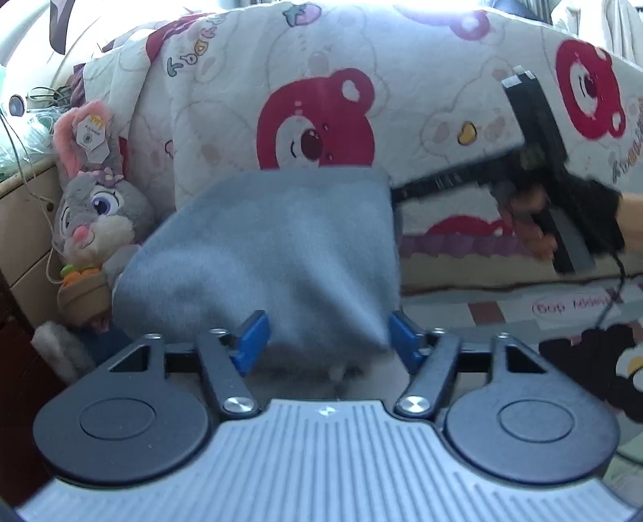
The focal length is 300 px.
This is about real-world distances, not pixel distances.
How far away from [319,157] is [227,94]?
20.6cm

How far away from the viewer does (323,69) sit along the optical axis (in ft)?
1.430

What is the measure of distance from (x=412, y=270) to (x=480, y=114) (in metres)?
0.324

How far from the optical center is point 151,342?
0.083m

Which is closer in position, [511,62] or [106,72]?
[511,62]

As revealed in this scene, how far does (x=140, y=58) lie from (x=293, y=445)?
2.269ft

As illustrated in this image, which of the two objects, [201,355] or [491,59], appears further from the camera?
[491,59]

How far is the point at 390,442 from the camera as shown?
0.162ft

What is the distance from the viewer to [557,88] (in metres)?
0.373

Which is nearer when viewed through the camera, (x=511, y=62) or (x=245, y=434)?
(x=245, y=434)

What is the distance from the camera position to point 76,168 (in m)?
0.421

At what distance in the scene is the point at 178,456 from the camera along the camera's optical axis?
0.133 ft

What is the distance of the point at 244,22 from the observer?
0.428m

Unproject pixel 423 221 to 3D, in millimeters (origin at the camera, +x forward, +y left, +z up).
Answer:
(522, -175, 47)

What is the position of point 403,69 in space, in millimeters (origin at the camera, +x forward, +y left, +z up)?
(419, -127, 293)

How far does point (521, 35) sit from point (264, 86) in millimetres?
486

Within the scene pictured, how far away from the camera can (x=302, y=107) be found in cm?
46.2
